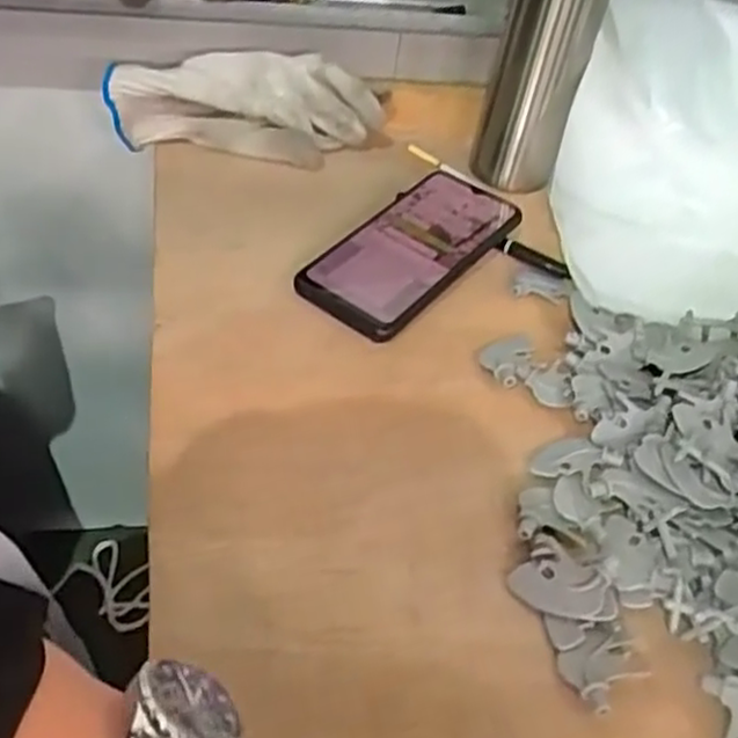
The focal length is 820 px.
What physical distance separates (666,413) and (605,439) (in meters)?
0.040

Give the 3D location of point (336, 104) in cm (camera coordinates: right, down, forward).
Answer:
(-2.5, -20.4, 63.4)

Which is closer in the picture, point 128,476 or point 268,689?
point 268,689

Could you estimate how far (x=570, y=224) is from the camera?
1.931 feet

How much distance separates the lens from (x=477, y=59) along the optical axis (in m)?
0.704

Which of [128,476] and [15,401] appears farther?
[128,476]

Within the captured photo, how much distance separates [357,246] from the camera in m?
0.541

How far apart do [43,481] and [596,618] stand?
2.534ft

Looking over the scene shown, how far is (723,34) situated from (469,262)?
31.8 cm

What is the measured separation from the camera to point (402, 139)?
70.4cm

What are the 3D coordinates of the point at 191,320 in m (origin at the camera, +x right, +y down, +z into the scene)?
(-0.107, -0.029, 0.496)

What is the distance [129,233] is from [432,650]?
516 mm

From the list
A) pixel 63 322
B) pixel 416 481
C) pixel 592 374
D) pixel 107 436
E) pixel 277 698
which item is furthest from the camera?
pixel 107 436

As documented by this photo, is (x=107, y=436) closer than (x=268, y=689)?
No

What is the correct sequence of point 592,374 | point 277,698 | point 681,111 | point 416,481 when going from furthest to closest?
point 681,111 → point 592,374 → point 416,481 → point 277,698

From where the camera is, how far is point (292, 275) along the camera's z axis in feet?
1.723

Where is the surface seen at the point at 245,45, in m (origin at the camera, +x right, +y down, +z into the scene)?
(-0.097, -0.252, 0.639)

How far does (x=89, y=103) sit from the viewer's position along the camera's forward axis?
65.7 centimetres

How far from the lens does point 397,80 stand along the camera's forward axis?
705mm

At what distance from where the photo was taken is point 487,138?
65.1 cm

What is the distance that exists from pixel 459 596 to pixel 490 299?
218 mm

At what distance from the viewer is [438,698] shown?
0.357 m

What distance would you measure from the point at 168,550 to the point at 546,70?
444 millimetres
